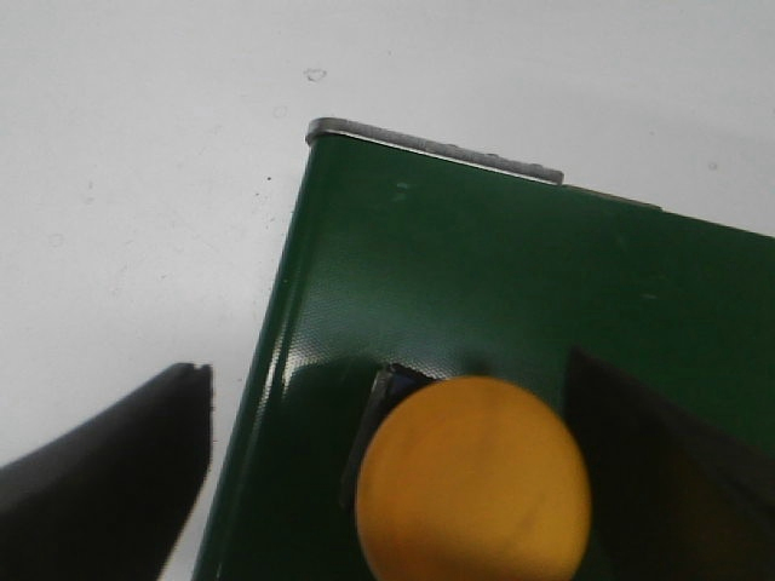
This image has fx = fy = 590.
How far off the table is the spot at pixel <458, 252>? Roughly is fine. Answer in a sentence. Its height is 7 cm.
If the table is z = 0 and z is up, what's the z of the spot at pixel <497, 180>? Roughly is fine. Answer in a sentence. It's 7 cm up.
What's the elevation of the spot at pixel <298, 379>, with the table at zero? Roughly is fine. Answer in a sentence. It's 7 cm up.
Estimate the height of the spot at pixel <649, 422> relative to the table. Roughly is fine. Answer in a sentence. Its height is 15 cm.
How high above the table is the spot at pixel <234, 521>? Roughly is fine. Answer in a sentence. Its height is 7 cm.
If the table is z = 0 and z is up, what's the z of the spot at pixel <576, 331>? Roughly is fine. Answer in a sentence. It's 7 cm up.
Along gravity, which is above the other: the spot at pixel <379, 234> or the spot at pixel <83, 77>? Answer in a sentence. The spot at pixel <379, 234> is higher.
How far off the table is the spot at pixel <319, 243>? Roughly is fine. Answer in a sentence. Its height is 7 cm.
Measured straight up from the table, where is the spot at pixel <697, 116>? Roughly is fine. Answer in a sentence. It's 0 cm up.
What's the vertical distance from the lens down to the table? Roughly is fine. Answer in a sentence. It's 24 cm up.
